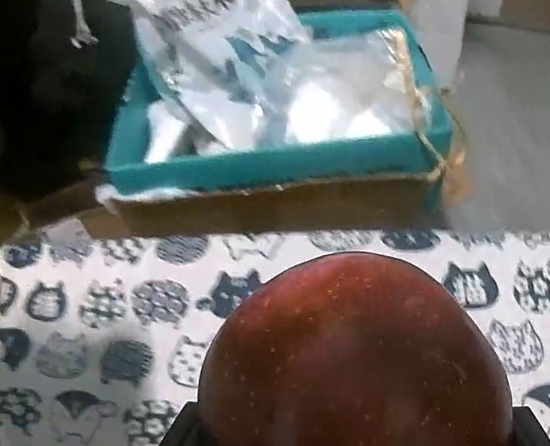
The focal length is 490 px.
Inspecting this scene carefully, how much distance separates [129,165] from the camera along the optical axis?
0.48 m

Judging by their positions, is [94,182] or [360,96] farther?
[94,182]

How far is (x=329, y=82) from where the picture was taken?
49.1 cm

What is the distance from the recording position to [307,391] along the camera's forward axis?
0.09 metres

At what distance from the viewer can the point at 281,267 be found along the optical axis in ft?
1.09

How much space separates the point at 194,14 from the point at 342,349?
49.1 centimetres

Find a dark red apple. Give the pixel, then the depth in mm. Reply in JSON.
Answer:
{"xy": [358, 419], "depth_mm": 82}

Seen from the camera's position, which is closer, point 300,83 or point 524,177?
point 300,83

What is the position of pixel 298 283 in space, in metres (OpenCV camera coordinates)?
(0.005, 0.013, 0.102)

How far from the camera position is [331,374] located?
86 millimetres

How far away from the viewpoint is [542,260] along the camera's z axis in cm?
30.5

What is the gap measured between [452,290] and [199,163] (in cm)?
27.5

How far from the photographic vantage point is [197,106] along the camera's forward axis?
0.53m

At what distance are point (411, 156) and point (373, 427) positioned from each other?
419 mm

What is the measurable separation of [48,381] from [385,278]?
0.29 m

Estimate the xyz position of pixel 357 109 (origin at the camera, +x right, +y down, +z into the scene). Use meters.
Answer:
(0.082, -0.119, 0.495)

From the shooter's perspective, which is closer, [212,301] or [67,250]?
[212,301]

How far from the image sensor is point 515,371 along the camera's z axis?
10.74 inches
